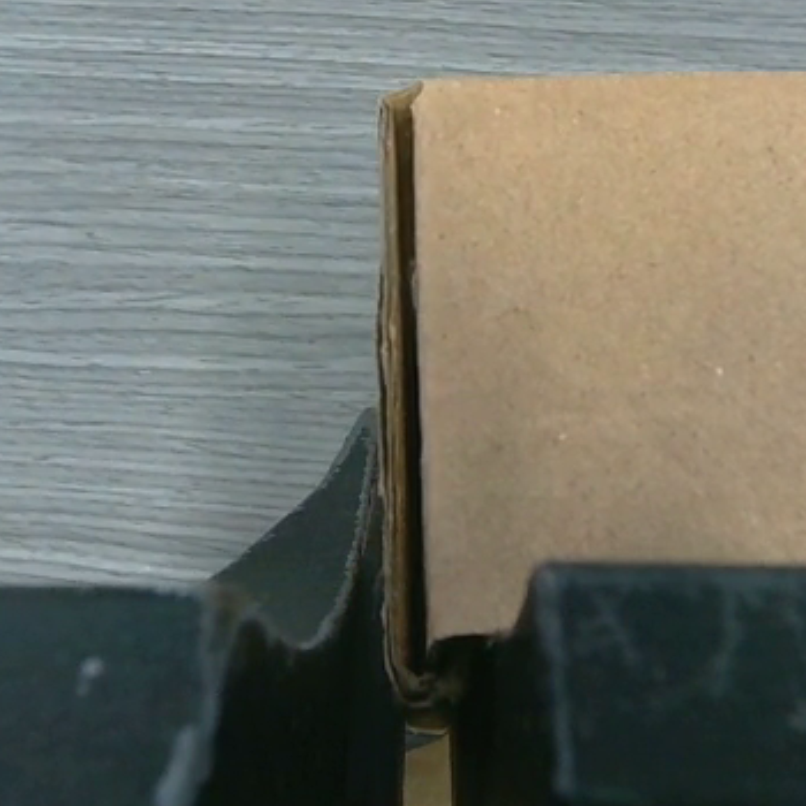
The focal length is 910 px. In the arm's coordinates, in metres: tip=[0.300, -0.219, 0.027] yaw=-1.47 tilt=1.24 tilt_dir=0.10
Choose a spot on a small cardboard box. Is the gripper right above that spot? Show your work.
Small cardboard box: pixel (758, 316)
Going straight down, the gripper lands at: (426, 444)
Error right in the image ≈ 0.025 m
Error up in the image ≈ -0.012 m (as if seen from straight overhead; perspective puts the point's pixel above the landing spot)
Image right, in the arm's axes = (cos(yaw), sin(yaw)) = (cos(-1.47), sin(-1.47)) = (0.101, -0.995)
Image up, in the arm's axes = (-sin(yaw), cos(yaw)) = (0.995, 0.101)
Move = error right · image right + error up · image up = 0.025 · (0.101, -0.995) + (-0.012) · (0.995, 0.101) = (-0.009, -0.026) m
Goal = tip + move = (0.300, -0.219) + (-0.009, -0.026) = (0.291, -0.245) m
Length of the move = √((-0.009)² + (-0.026)²) = 0.028 m
Lined up (within 0.02 m)? 0.028 ≥ 0.02, so no
